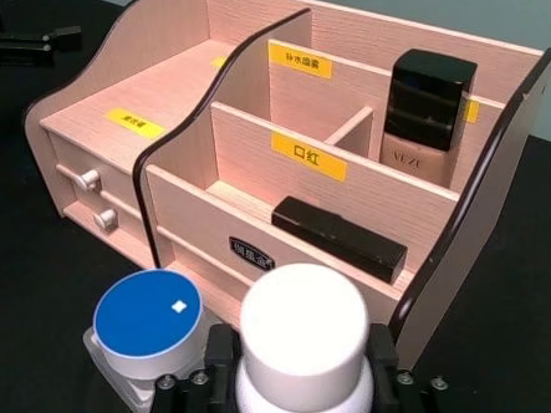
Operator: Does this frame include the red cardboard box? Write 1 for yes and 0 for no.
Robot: 0
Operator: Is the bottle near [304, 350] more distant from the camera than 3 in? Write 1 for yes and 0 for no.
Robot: 1
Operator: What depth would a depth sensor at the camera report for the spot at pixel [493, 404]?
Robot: About 10.2 in from the camera.
